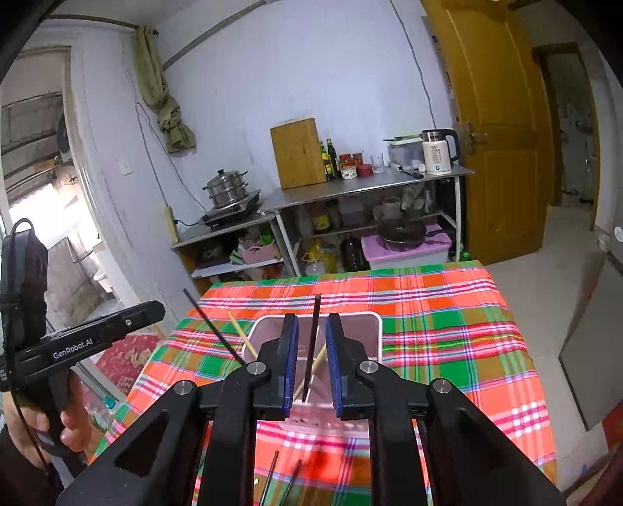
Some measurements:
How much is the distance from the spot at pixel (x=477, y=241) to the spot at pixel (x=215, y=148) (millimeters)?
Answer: 1957mm.
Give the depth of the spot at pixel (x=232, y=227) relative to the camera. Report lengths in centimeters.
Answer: 127cm.
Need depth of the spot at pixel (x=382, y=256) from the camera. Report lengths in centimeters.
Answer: 132cm.
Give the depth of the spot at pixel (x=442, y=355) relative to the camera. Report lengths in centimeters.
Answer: 30cm.
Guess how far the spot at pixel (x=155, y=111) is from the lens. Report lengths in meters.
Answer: 1.22m.
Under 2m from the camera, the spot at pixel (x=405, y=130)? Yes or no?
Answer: Yes.
